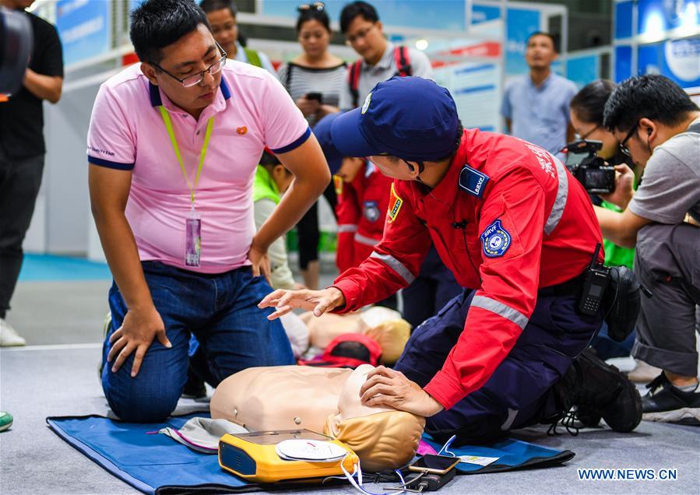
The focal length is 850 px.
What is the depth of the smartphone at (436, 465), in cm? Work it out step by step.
Edge pixels: (409, 465), (453, 468)
True size parallel to the image plane ≈ 10.4 cm
Apparent size = √((453 - 409)² + (468 - 465)²) = 44 px
Distance = focal length · true size / apparent size = 850 · 10.4 / 44 = 200.9 cm
